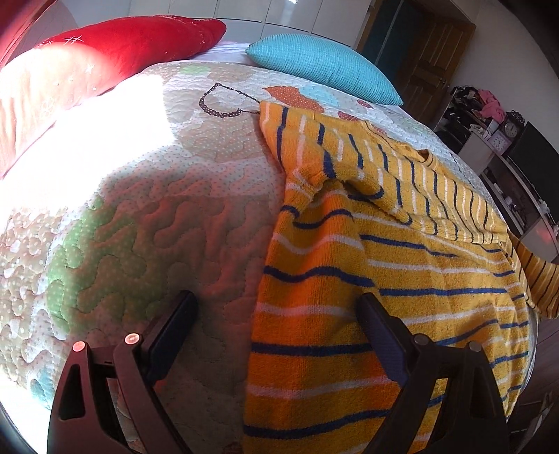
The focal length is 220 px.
Estimate how far from the lens the spot at <126, 333> is.
Answer:
~7.9 centimeters
Does the spot at <359, 127> lie beyond 20 centimeters of the camera?
Answer:
Yes
Find the distance between the spot at <189, 335> and the spot at <448, 130>.
Answer:
~252.8 centimeters
Work out whether the spot at <414, 94> or the spot at <189, 335> is the more distant one.
Answer:
The spot at <414, 94>
Distance of the spot at <448, 130> from the lens?
Answer:
~148.0 centimeters
Check whether the spot at <126, 185> lies at a greater depth than the spot at <258, 392>.
Answer:
Yes
